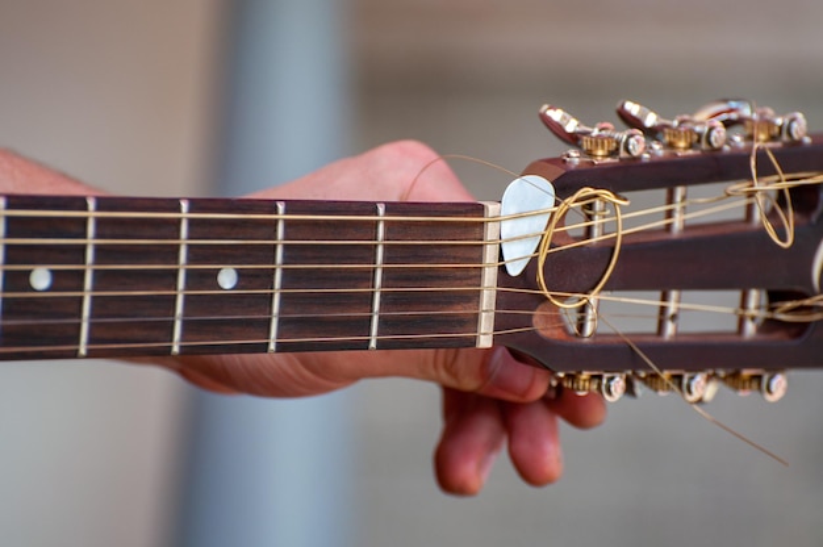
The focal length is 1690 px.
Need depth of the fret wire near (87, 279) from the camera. Roughly 51.4 cm
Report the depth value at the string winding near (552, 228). Roughly 55.6 cm
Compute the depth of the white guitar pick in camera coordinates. Roughly 55.5 cm
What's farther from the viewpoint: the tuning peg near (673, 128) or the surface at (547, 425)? The surface at (547, 425)
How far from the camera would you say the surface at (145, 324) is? Roughly 52.2 cm
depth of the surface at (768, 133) Roughly 58.0 cm
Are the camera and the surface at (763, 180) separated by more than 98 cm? No
